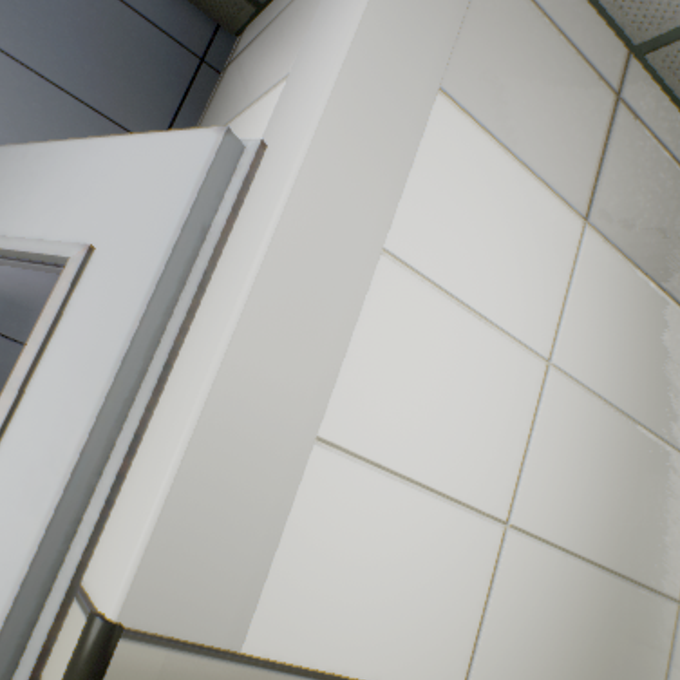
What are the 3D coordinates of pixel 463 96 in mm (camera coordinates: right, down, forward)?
(334, -682, 1660)

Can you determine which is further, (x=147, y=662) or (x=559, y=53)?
(x=559, y=53)

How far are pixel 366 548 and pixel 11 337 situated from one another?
151cm

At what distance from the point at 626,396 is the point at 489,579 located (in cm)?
84

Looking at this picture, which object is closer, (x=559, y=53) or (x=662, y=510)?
(x=559, y=53)

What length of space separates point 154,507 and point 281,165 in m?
0.81

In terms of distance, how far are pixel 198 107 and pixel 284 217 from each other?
1544mm

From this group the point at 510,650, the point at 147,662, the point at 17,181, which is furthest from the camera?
the point at 510,650

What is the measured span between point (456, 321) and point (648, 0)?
1264mm

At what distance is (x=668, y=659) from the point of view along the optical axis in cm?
220

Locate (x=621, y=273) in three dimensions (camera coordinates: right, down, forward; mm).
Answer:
(936, -227, 2099)

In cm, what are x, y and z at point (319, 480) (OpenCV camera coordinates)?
(-6, 32, 134)

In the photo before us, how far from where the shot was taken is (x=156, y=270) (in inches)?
38.4

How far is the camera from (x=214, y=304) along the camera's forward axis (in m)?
1.30

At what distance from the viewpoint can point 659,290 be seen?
224 cm

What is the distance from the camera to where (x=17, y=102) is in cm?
205

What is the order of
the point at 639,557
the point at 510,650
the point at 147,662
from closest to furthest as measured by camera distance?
the point at 147,662 → the point at 510,650 → the point at 639,557

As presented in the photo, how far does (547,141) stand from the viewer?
188 centimetres

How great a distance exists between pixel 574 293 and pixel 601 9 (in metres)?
0.97

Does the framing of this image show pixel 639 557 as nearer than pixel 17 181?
No

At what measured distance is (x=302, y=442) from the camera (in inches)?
50.4

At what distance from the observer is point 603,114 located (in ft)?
6.76

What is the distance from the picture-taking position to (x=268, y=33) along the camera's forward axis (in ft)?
7.11
